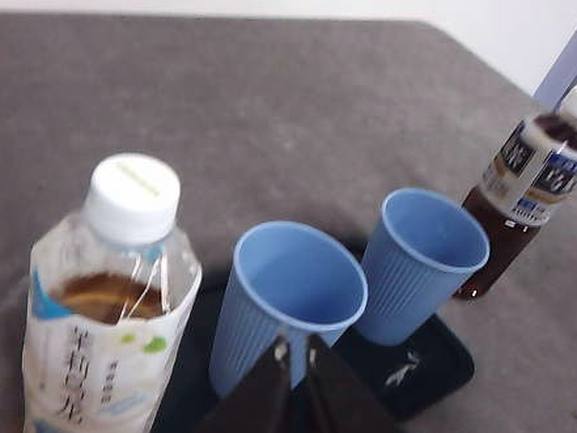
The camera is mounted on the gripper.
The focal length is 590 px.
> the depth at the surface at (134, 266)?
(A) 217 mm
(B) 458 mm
A
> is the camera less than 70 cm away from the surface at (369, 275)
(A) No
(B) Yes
B
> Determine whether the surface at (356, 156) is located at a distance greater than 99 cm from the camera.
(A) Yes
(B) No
B
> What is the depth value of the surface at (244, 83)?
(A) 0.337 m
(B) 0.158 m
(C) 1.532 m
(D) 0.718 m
D
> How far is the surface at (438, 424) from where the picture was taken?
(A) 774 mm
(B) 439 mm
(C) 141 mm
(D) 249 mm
B
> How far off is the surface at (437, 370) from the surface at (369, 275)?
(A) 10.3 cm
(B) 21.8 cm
A
